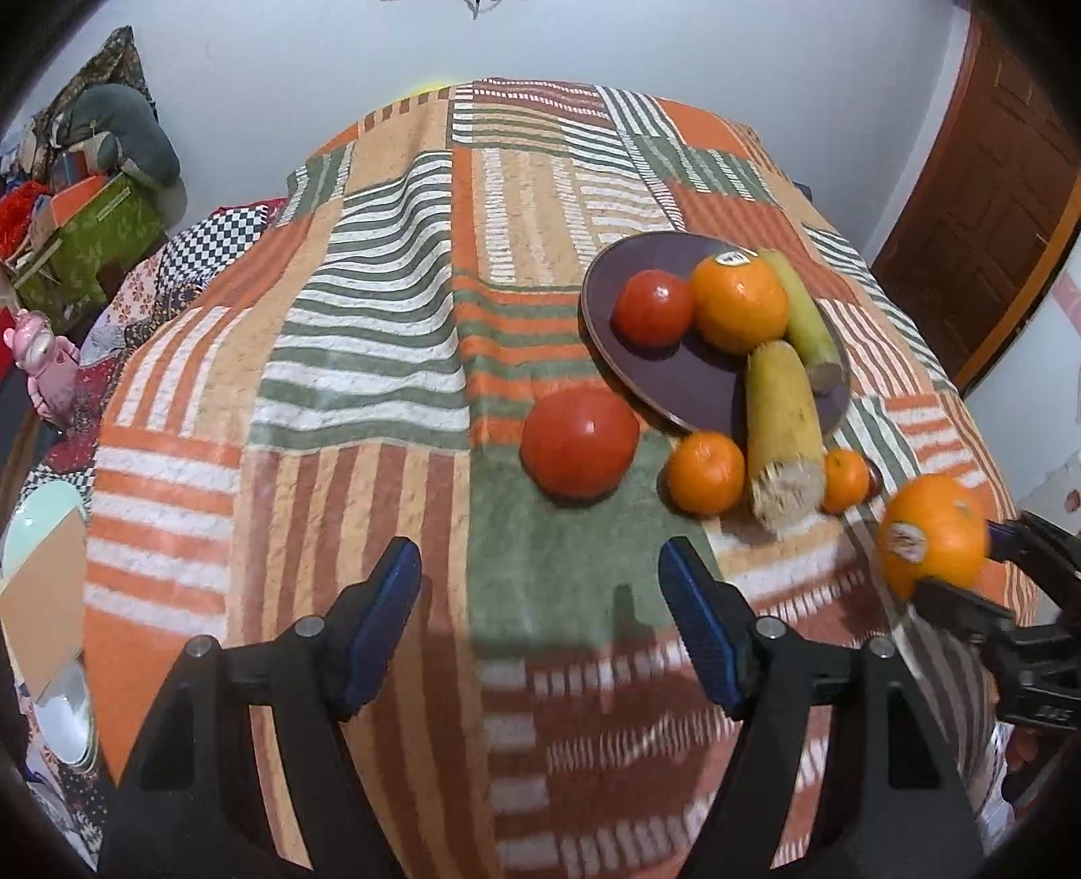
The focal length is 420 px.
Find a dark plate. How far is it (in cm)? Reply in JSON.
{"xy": [683, 378], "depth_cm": 23.1}
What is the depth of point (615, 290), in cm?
25.5
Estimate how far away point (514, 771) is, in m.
0.107
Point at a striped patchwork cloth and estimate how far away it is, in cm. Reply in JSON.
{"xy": [379, 324], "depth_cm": 23.8}
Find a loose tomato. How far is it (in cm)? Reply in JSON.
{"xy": [580, 443], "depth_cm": 16.4}
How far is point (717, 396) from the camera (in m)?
0.225
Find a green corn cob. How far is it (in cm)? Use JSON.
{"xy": [803, 312], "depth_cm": 22.4}
